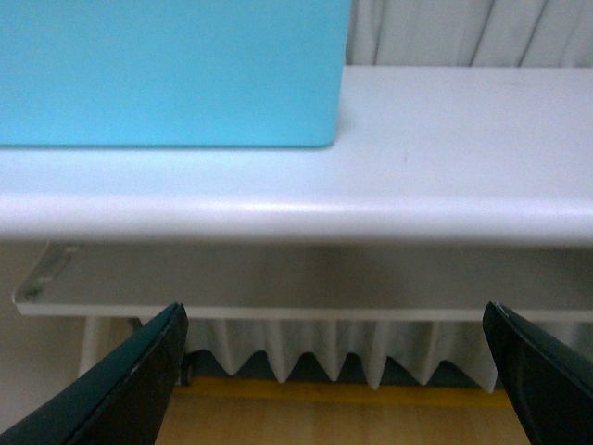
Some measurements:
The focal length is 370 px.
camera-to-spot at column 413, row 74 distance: 21.2 inches
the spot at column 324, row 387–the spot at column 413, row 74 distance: 27.4 inches
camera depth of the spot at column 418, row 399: 33.6 inches
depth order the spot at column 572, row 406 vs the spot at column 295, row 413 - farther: the spot at column 295, row 413
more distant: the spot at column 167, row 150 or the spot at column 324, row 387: the spot at column 324, row 387
